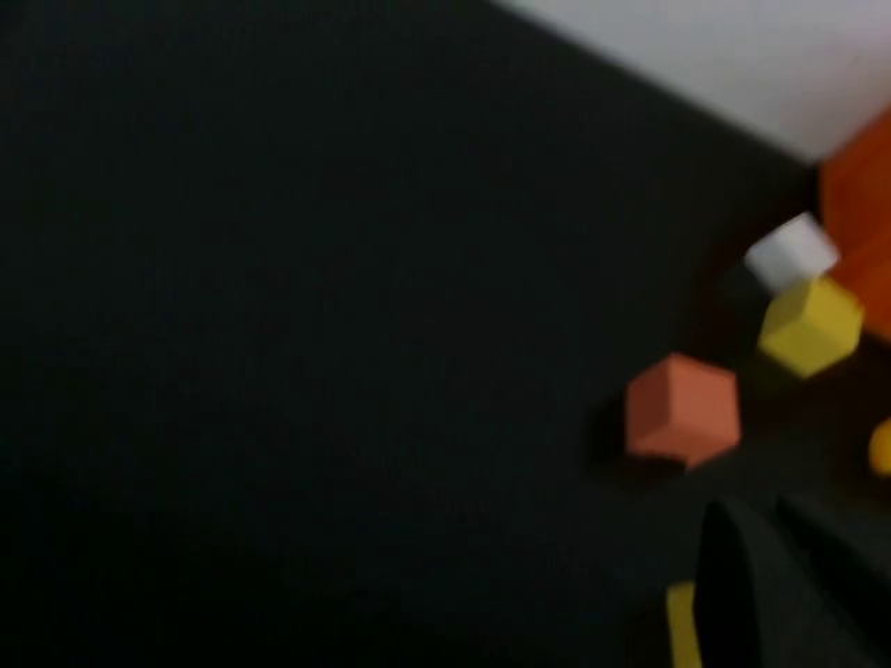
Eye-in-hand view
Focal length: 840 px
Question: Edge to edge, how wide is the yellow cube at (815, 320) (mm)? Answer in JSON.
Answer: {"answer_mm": 50}

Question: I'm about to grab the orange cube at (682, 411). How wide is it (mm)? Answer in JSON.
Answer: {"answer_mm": 50}

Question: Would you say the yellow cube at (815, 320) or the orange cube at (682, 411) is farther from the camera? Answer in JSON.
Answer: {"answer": "yellow cube"}

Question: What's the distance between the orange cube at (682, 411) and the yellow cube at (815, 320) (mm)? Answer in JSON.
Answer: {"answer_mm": 122}

